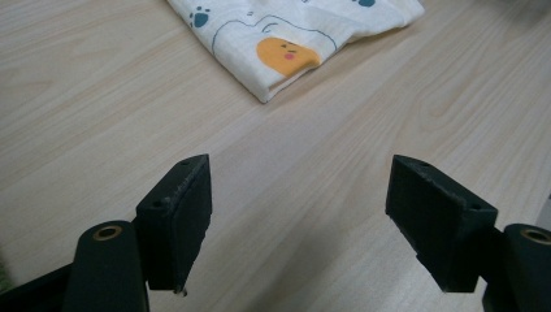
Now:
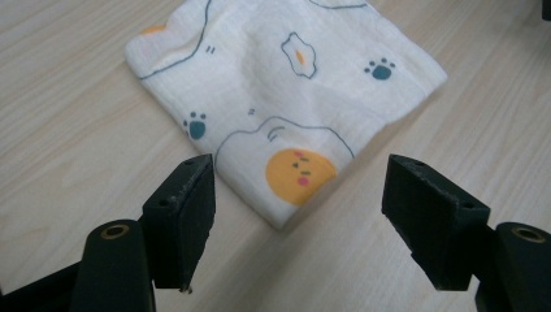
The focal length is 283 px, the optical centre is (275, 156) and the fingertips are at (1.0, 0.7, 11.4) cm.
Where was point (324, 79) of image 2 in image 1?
[317, 3]
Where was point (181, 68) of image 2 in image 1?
out of view
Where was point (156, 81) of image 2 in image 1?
out of view
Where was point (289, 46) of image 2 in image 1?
out of view
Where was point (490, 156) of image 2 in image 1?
[462, 76]
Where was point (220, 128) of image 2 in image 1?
[221, 17]
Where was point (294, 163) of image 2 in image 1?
[283, 44]
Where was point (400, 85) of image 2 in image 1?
[382, 9]
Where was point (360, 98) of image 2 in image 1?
[347, 16]
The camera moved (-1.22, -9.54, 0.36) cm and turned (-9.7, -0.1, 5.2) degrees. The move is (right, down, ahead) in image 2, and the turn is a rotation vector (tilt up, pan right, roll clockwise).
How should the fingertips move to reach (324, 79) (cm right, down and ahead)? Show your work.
Match in image 1: (317, 3)
Lens distortion: small
With the camera's turn undone = (317, 3) rotated by (9.7, 0.1, -5.2) degrees = (304, -70)
Shift in y = -70 - 79 = -149 px
Pixels from centre = -70 - 156 = -226 px
Depth = (focal length × move down - pixels from centre × move ahead) / shift = (283 × (-9.54) - (-226) × 0.36) / (-149) = (-2699.82 - (-81.36)) / (-149) = -2618.46 / (-149) = 17.6 cm
Right of the camera = (x - centre x) × depth / focal length = (324 - 275) × 17.6 / 283 = 3.0 cm
Down from the camera = (y - centre y) × depth / focal length = (79 - 156) × 17.6 / 283 = -4.8 cm
Offset = (right, down, depth) - fingertips = (3.0, -4.8, 17.6) - (1.0, 0.7, 11.4) = (2.0, -5.5, 6.2) cm
Would the fingertips close on that exact spot? no
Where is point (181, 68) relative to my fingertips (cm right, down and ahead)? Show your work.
Match in image 1: out of view, so can't triangulate
Depth ≈ 16.6 cm
Right of the camera = (x - centre x) × depth / focal length = (181 - 275) × 16.6 / 283 = -5.5 cm
Down from the camera = (y - centre y) × depth / focal length = (68 - 156) × 16.6 / 283 = -5.2 cm
Offset = (right, down, depth) - fingertips = (-5.5, -5.2, 16.6) - (1.0, 0.7, 11.4) = (-6.5, -5.9, 5.2) cm
Would the fingertips close on that exact spot? no
